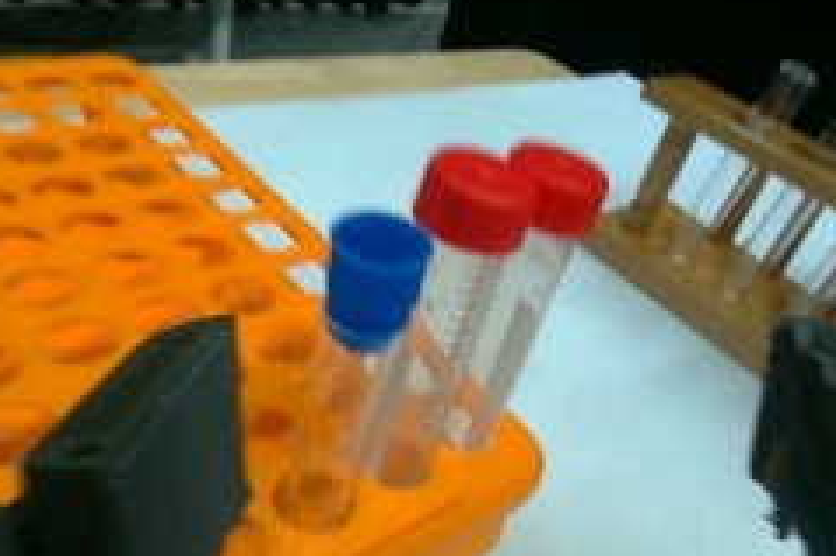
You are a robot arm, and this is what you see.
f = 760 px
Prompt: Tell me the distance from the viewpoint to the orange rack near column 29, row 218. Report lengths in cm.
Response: 21.3

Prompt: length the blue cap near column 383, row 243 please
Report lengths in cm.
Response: 2.2

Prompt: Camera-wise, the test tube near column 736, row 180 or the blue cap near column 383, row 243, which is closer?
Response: blue cap

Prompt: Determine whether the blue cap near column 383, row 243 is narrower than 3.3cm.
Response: yes

